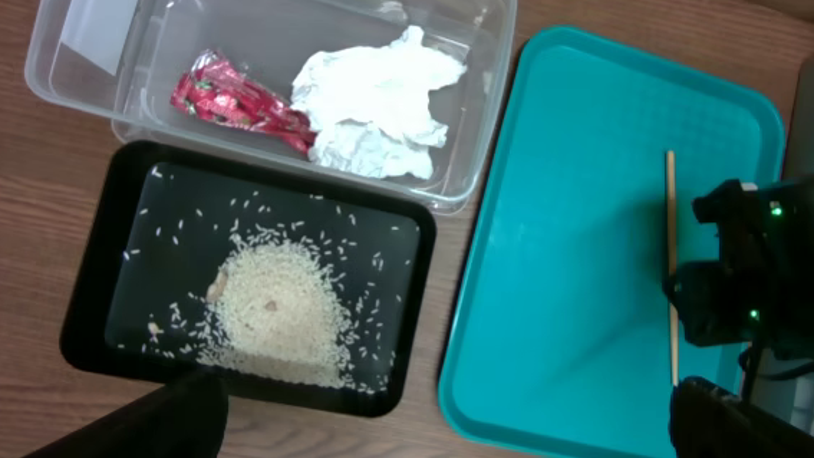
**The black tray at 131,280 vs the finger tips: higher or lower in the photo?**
Higher

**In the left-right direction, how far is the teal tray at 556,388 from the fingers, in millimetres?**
104 millimetres right

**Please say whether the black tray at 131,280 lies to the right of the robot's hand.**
No

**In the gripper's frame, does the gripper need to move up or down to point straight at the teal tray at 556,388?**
Down

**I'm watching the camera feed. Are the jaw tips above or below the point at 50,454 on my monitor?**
Above

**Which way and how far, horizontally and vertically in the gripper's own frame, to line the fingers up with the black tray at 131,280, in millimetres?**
276 millimetres left; 143 millimetres down

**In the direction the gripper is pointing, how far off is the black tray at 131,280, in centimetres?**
Approximately 26.9 centimetres

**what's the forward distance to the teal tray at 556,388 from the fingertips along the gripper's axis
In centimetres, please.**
Approximately 27.2 centimetres

